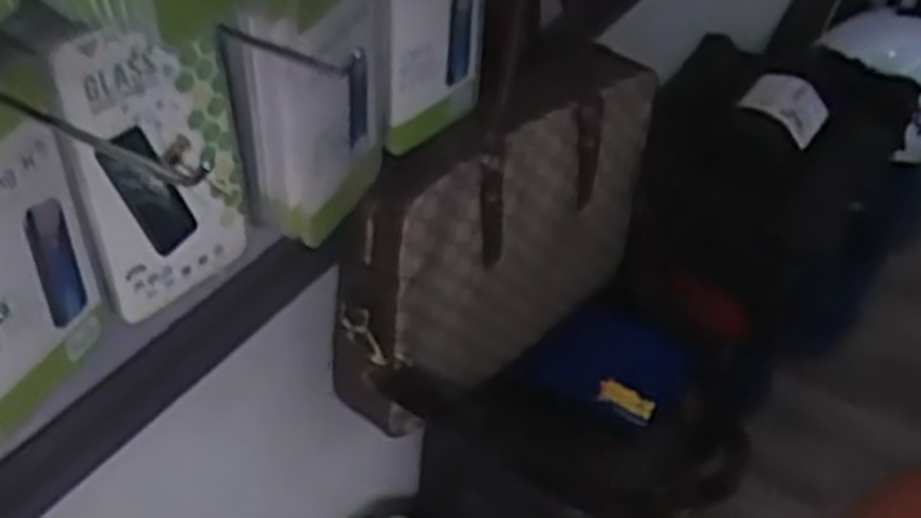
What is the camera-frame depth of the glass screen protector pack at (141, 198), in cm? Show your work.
Edge pixels: (88, 30), (143, 320)
Actual size parallel to the image plane ≈ 14.6 cm
Apparent size = √((143 − 88)² + (320 − 30)²) = 295 px
Focal length ≈ 1070 px
Distance = focal length × actual size / apparent size = 1070 × 14.6 / 295 = 53.0 cm
